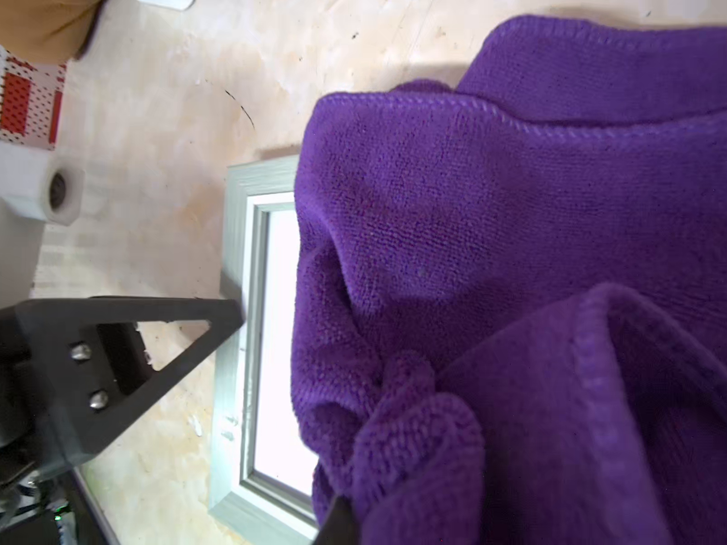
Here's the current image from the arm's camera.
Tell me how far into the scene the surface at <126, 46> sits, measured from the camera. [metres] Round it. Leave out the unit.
0.34
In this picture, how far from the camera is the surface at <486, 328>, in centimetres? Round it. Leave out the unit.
9
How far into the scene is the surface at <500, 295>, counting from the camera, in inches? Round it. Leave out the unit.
4
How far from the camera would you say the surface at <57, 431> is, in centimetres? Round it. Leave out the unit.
14
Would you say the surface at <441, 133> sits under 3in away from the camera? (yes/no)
No.
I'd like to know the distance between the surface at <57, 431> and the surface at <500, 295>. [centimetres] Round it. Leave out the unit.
18
